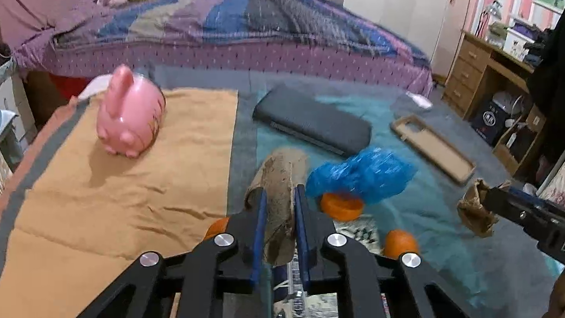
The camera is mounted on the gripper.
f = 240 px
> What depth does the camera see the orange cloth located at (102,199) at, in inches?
7.0 in
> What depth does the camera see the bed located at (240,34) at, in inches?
30.6 in
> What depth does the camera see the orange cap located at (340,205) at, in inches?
8.1 in
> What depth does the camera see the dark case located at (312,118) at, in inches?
12.2 in
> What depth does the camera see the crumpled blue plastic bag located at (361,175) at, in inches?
8.0 in
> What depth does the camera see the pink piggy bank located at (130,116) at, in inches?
8.2 in
